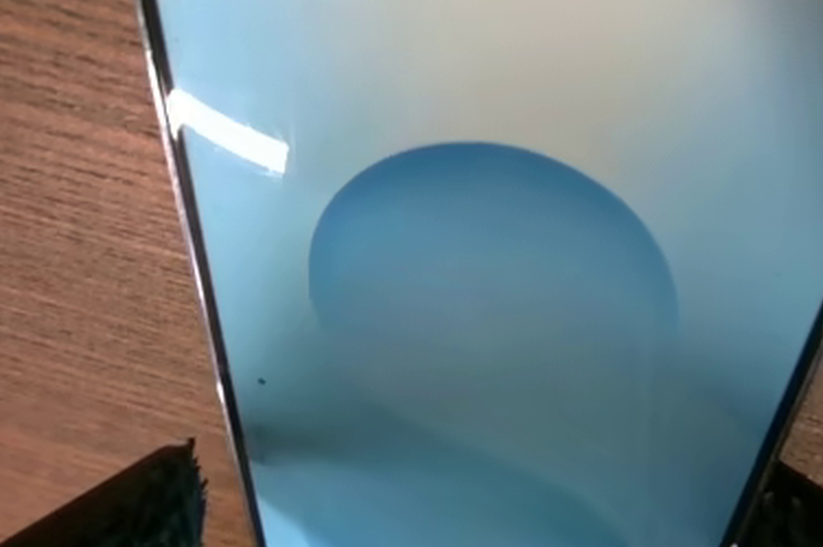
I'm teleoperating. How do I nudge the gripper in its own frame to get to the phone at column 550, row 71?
To get to the phone at column 550, row 71: 0.8 cm to the right, 5.8 cm up and 0.8 cm back.
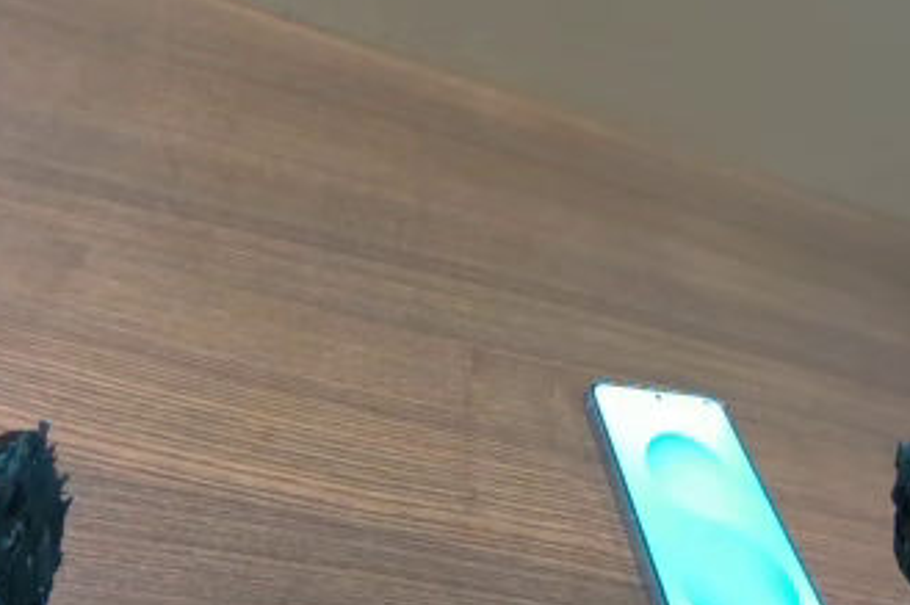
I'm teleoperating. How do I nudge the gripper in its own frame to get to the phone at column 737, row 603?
To get to the phone at column 737, row 603: 8.8 cm to the right, 21.2 cm down and 15.1 cm forward.
